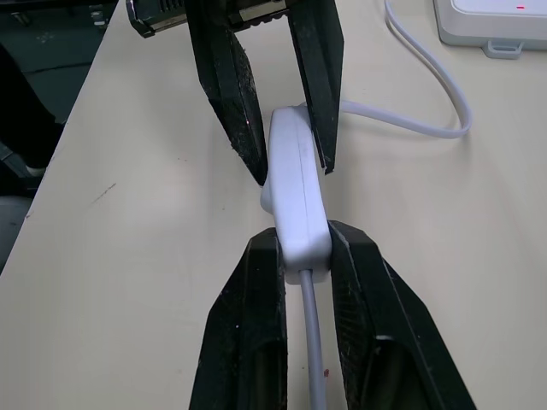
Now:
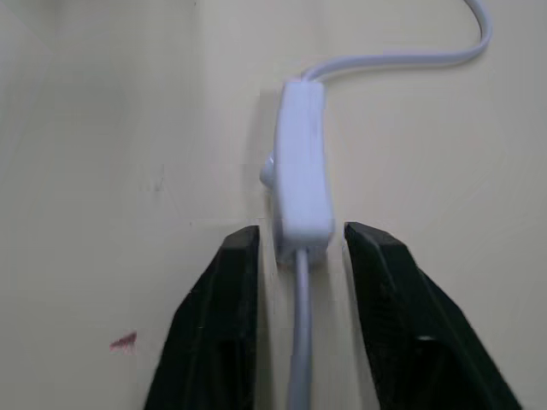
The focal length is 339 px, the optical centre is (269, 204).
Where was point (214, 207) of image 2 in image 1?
hidden
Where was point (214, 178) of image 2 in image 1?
hidden
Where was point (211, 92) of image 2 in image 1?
[343, 195]
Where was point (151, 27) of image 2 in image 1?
hidden
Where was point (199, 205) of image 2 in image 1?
hidden
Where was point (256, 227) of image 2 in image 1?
on the gripper
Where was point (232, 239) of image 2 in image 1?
on the gripper
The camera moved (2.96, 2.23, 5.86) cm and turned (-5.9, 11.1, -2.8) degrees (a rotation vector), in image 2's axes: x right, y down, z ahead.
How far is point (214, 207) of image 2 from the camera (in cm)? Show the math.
Match in image 1: hidden, so can't triangulate
Depth ~ 11.9 cm
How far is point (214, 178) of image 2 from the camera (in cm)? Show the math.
Match in image 1: hidden, so can't triangulate
Depth ~ 12.3 cm
